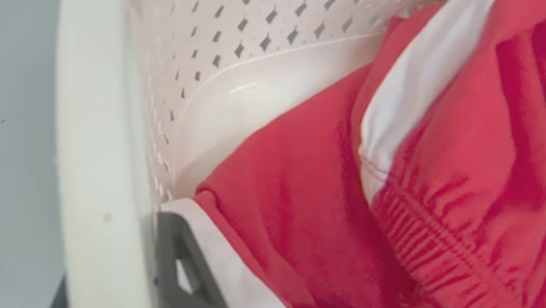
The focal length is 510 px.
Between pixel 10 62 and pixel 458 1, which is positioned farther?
pixel 10 62

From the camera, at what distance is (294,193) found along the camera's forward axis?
19.4 centimetres

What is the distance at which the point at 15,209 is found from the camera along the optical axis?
0.21 metres

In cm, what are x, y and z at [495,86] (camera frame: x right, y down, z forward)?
(6.2, -1.9, 16.6)

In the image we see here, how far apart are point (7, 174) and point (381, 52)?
0.16 m

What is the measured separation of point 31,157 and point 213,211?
99 mm

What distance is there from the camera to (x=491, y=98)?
16.5 centimetres

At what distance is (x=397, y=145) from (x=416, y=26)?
0.144 ft

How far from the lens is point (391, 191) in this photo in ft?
0.59

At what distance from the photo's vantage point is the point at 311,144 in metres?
0.20

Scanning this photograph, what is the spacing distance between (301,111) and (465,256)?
2.91 inches

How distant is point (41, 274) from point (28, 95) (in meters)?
0.08

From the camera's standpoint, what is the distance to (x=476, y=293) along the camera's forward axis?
0.545 feet

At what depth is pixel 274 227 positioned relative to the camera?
0.19m

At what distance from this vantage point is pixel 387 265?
7.45 inches

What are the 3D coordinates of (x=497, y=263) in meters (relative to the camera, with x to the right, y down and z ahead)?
(0.063, 0.032, 0.167)

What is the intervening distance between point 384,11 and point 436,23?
3.2cm

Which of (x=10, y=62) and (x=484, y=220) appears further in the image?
(x=10, y=62)

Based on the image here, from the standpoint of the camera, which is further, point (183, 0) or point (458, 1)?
point (458, 1)

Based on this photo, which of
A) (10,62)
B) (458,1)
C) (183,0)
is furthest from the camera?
(10,62)

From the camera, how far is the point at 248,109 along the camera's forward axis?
20.9 cm

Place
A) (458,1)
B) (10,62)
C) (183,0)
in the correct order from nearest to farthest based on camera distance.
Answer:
(183,0), (458,1), (10,62)

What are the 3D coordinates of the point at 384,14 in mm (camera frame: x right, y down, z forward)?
(41, -54, 212)
